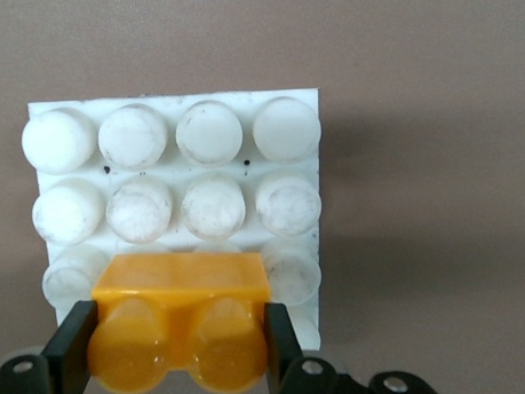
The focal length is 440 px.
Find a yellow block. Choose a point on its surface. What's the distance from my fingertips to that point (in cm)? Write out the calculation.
Where the fingertips would meet: pixel (180, 324), depth ~ 16.4 cm
Yellow block: pixel (173, 310), depth ~ 15.3 cm
Ahead = object depth - fingertip depth = 15.3 - 16.4 = -1.1 cm
Right of the fingertips ~ -0.2 cm
Down from the fingertips ~ -0.9 cm
Distance = sqrt(ahead**2 + right**2 + down**2) = sqrt((-1.1)**2 + (-0.2)**2 + (-0.9)**2) = 1.4 cm
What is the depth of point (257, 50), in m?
0.195
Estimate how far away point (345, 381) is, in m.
0.115
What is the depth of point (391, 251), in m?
0.212
